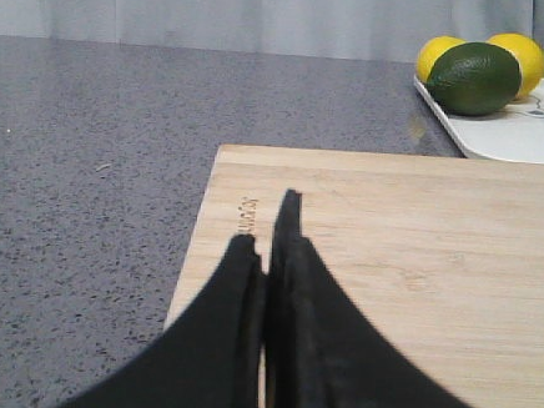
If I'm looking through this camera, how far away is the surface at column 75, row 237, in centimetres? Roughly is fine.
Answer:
Depth: 33 cm.
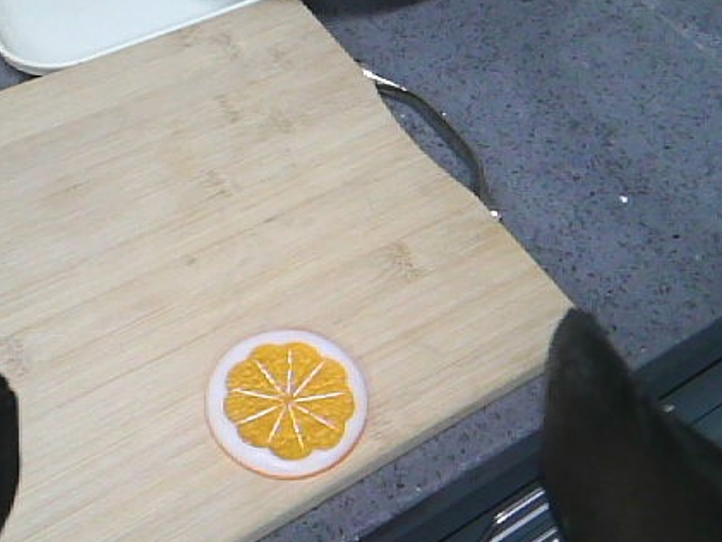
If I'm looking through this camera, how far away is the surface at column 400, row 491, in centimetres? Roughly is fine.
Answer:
Depth: 31 cm.
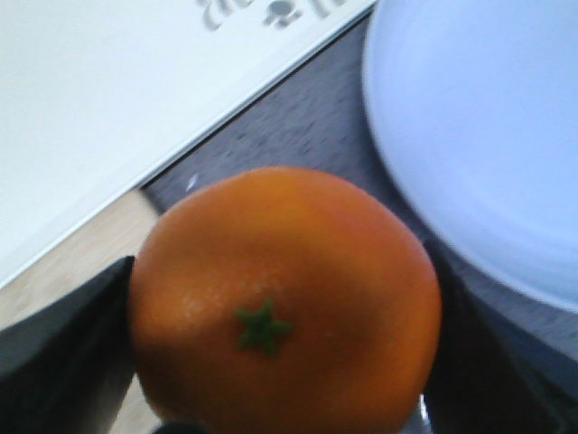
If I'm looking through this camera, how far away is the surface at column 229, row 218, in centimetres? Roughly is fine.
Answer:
Depth: 9 cm.
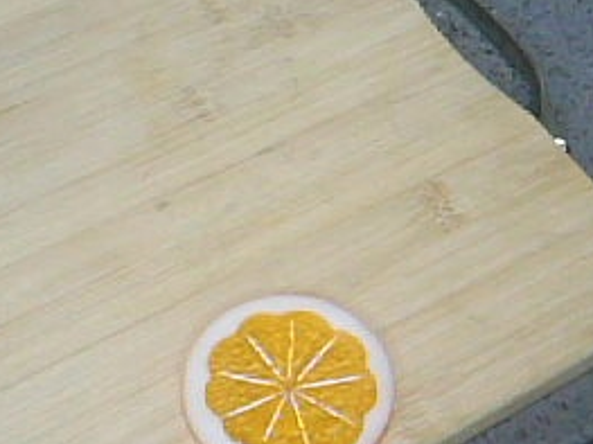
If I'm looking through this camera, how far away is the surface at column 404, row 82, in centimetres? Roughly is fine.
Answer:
Depth: 37 cm.
